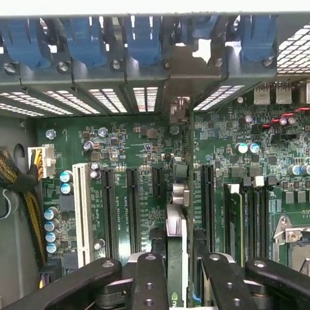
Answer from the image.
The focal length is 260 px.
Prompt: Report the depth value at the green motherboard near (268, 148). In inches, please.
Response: ~8.4 in

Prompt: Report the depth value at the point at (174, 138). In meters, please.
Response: ~0.211 m

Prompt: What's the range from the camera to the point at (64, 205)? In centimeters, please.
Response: ~20.6 cm

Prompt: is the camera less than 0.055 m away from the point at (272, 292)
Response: no

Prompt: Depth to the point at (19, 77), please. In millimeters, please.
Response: ~101 mm

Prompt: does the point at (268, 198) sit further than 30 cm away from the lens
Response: no

